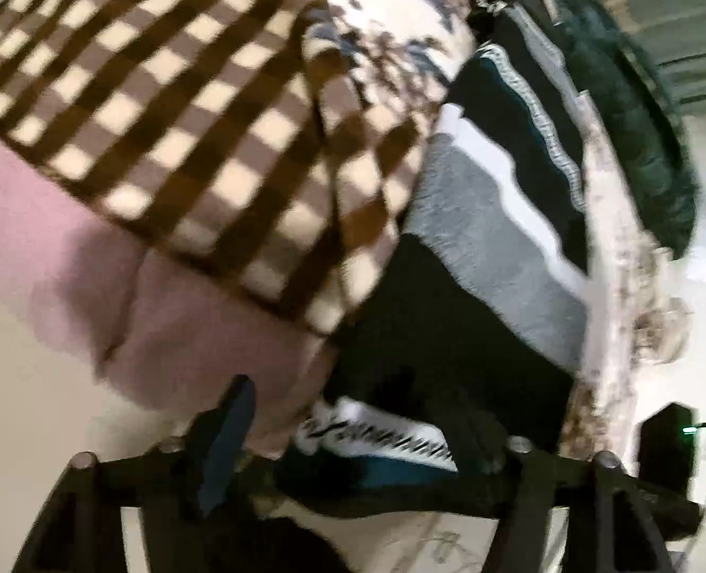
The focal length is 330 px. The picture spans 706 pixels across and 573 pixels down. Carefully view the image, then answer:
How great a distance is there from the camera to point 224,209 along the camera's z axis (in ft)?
0.402

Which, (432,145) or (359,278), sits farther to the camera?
(432,145)

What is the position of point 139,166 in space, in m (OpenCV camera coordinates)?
(-0.085, -0.049, 0.104)

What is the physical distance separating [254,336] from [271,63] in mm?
130

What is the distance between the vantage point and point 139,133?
4.05 inches

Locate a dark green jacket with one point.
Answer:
(628, 107)

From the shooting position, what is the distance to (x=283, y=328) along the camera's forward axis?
142 mm

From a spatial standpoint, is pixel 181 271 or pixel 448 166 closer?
pixel 181 271

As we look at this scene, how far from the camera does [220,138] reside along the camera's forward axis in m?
0.120

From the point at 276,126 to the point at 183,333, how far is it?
0.099 m

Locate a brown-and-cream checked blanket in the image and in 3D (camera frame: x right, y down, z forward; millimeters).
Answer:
(154, 107), at (-84, -77, 105)

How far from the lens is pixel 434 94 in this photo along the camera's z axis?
0.178 m

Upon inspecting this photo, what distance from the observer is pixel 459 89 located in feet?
0.609

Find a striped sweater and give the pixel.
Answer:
(495, 229)

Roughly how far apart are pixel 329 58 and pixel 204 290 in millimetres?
118

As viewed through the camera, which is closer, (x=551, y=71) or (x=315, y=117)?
(x=315, y=117)

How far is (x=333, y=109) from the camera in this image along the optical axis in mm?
125

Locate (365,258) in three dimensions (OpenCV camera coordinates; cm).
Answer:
(0.5, -1.2, 13.7)

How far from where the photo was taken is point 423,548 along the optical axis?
0.685 meters

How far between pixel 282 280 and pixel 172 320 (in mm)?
51
